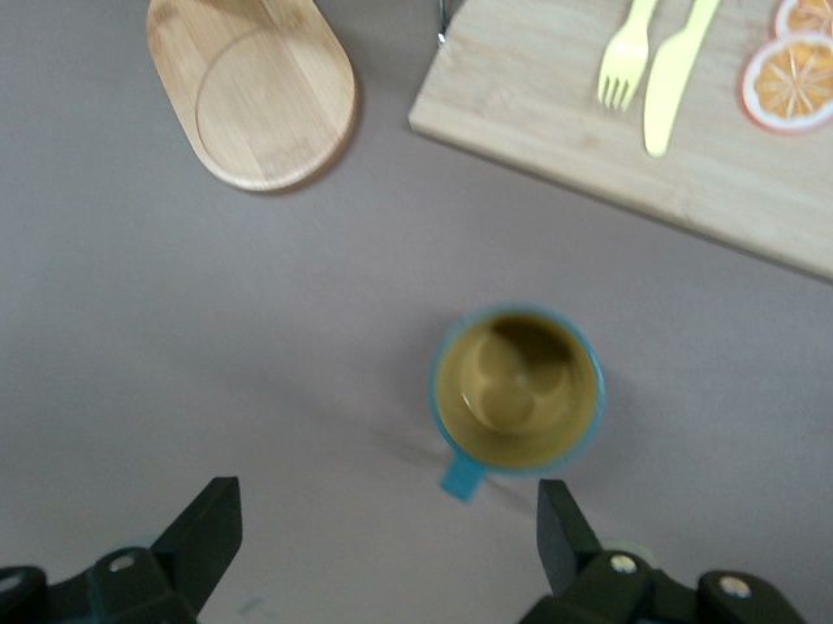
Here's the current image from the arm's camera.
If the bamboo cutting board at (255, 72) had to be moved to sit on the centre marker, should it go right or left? Right
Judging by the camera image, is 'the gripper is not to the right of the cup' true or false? True
